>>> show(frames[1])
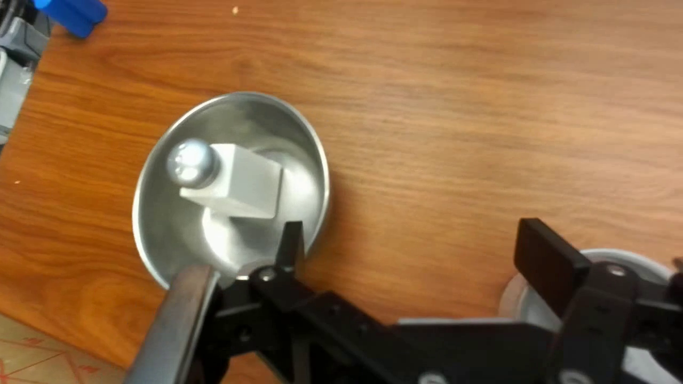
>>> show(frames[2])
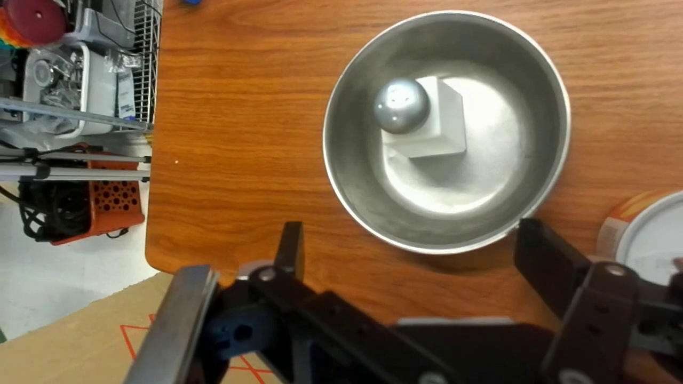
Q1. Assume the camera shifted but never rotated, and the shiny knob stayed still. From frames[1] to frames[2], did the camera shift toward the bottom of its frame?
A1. yes

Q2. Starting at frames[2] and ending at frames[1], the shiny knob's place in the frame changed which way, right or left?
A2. left

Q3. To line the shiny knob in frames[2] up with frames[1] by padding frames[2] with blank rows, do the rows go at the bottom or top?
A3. top

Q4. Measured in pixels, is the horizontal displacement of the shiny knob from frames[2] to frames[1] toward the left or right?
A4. left

